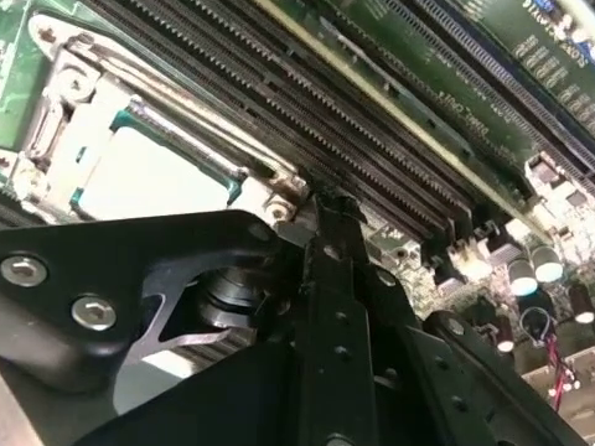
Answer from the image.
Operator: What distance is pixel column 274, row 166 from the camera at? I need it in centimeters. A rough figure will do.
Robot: ~15 cm
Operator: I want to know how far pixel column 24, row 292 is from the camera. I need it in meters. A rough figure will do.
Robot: ~0.07 m
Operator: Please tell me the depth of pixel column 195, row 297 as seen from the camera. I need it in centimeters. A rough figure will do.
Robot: ~11 cm
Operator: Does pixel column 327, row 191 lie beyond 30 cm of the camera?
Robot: Nope
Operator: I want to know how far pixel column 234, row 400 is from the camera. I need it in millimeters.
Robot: ~71 mm
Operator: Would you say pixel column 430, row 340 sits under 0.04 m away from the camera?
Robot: Nope
